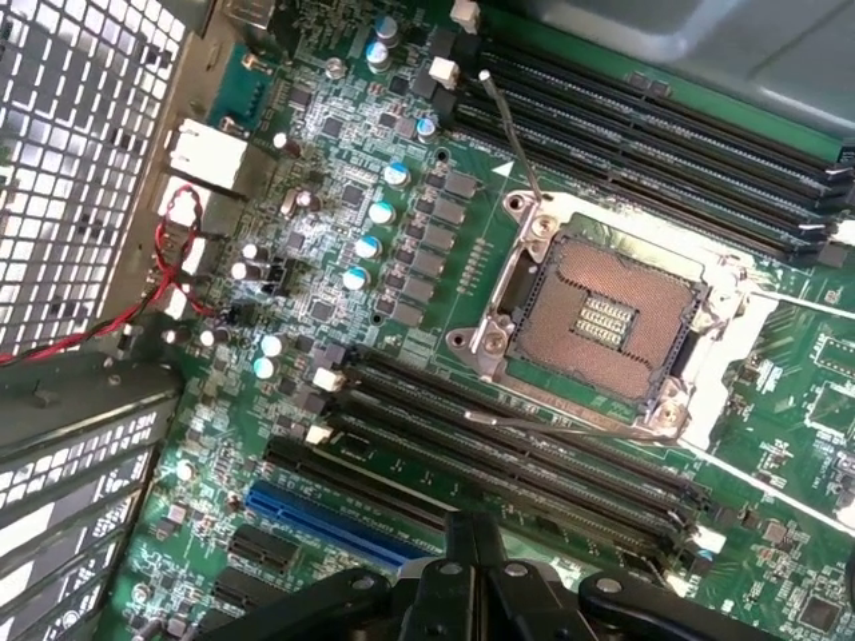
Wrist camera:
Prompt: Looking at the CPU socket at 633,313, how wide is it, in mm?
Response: 86 mm.

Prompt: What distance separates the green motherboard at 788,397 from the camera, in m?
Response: 0.195 m.

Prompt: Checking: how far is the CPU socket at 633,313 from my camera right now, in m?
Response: 0.196 m.

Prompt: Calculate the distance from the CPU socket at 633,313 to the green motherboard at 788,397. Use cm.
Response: 6.7 cm.

